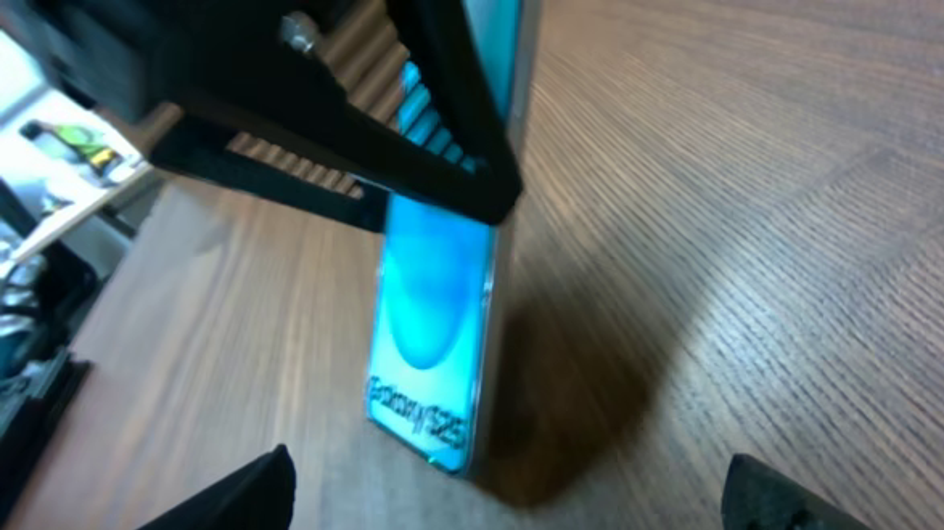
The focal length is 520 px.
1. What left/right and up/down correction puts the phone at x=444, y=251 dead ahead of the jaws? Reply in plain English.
The move is 20 mm to the left and 17 mm up.
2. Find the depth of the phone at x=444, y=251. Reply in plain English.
Its depth is about 155 mm.
